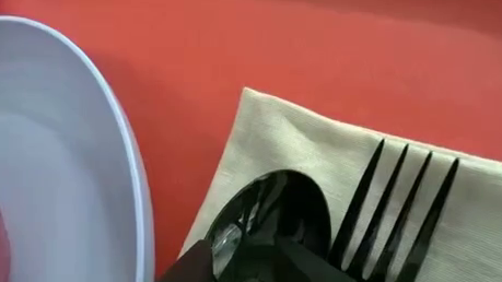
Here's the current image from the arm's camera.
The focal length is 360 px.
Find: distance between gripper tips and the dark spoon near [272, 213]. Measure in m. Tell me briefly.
Close to 0.022 metres.
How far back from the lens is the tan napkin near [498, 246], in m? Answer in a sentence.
It's 0.098 metres away.
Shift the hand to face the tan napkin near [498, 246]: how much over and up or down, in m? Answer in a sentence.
Correction is 0.070 metres to the right and 0.007 metres up.
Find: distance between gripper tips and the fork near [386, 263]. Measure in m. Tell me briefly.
0.046 metres away.
